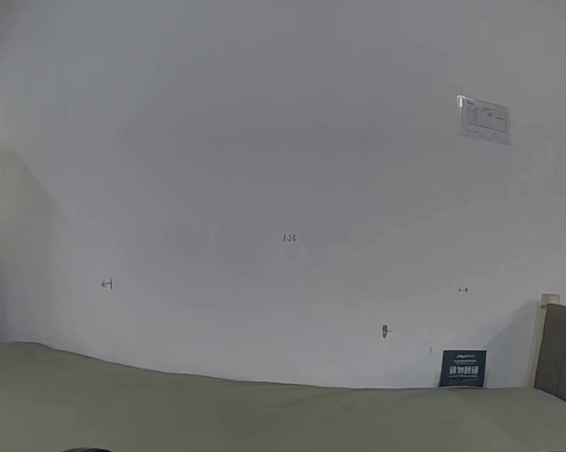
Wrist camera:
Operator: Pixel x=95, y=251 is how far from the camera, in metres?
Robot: ~1.165 m.
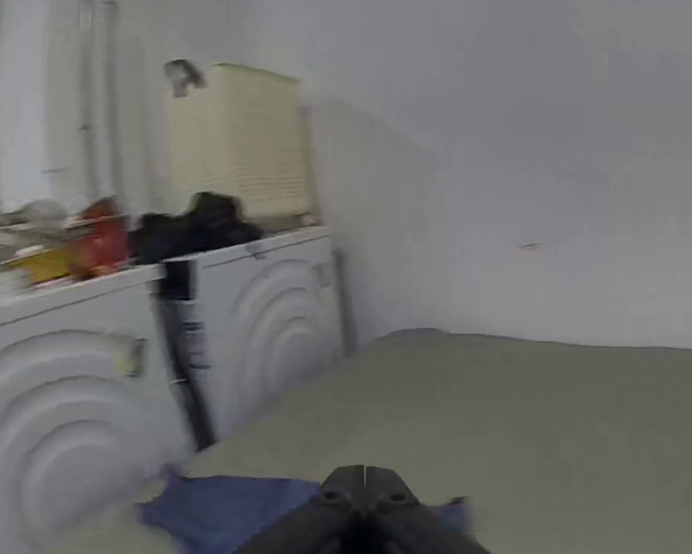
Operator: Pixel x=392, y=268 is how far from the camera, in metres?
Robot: ~1.450 m.
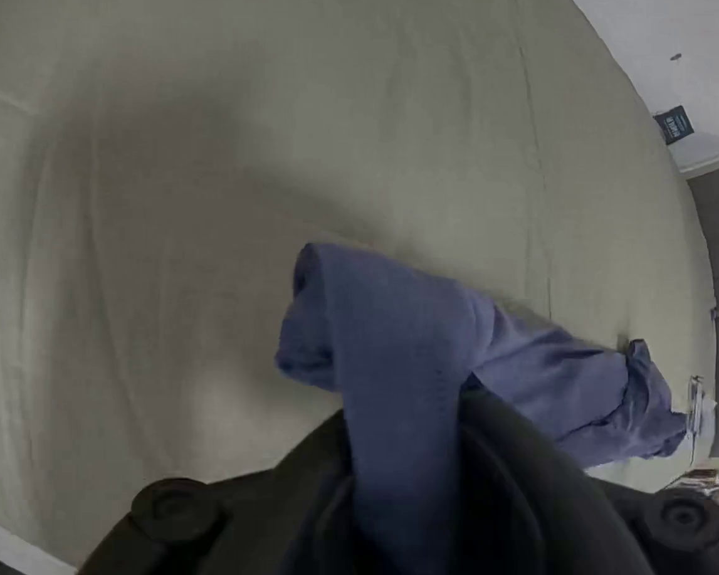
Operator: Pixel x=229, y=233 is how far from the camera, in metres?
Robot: ~0.183 m.
